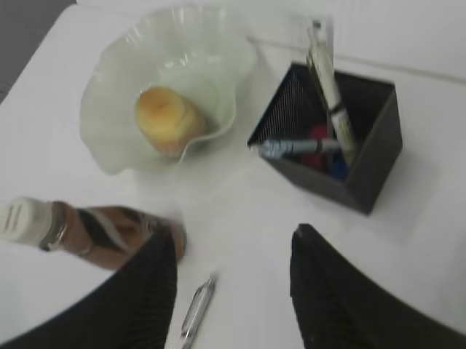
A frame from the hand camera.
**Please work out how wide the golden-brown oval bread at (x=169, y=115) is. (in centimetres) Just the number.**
5.6

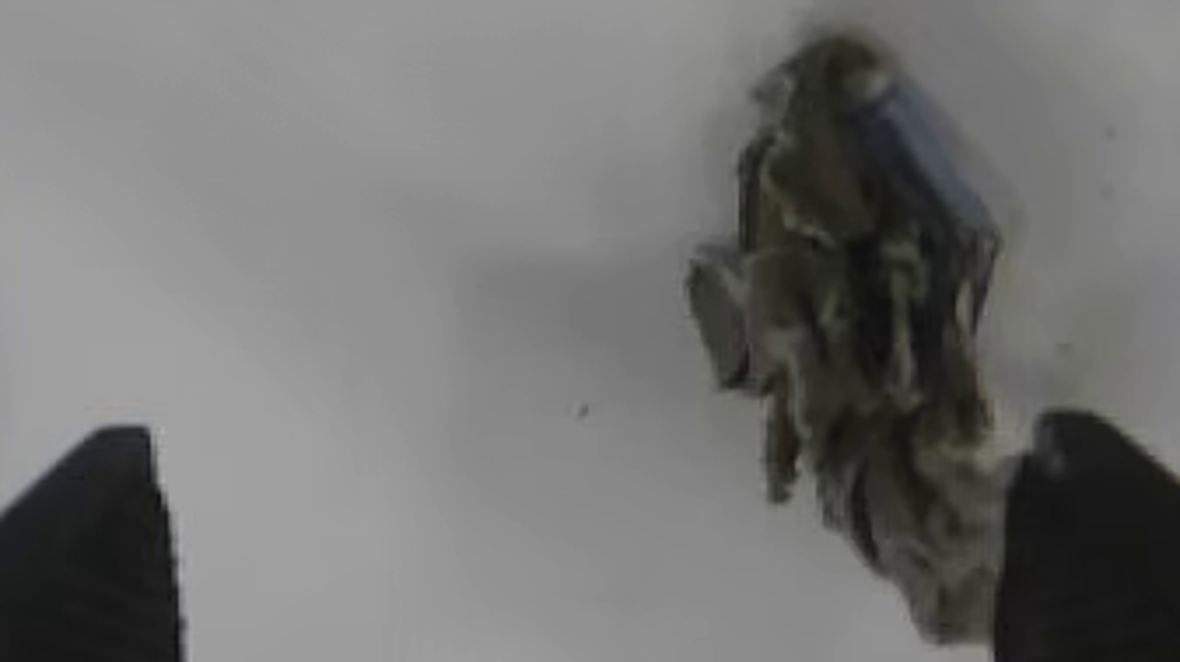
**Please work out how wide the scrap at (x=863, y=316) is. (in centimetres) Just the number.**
2.5

